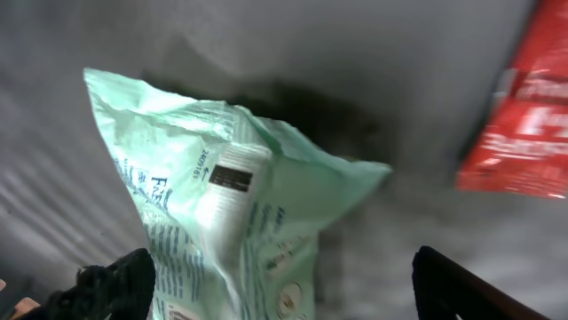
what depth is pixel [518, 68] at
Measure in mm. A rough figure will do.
about 77 mm

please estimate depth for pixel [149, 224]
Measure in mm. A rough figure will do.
about 93 mm

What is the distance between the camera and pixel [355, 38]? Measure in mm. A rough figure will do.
about 83 mm

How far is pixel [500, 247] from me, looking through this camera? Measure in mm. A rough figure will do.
about 115 mm

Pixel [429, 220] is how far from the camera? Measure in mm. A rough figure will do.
about 113 mm

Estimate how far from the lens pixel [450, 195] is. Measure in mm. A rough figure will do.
about 106 mm

